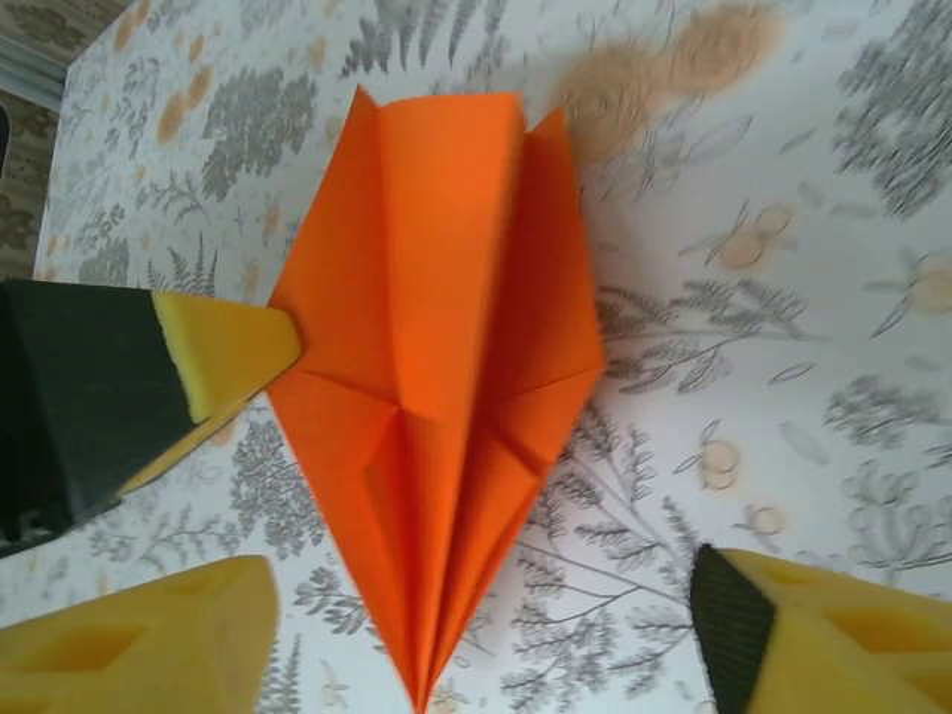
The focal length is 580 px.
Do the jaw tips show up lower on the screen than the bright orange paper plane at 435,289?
yes

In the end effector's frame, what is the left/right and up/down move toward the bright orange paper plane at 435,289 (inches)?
left 0.5 in and up 0.7 in

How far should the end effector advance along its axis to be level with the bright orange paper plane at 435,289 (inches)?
3.5 in

